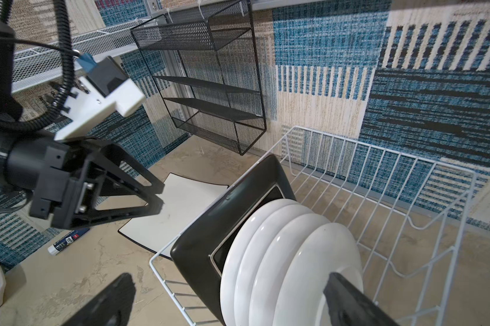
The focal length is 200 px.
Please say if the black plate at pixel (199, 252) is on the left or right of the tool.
left
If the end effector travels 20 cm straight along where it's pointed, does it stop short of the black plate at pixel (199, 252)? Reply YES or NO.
NO
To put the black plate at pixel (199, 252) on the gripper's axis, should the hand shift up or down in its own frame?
down
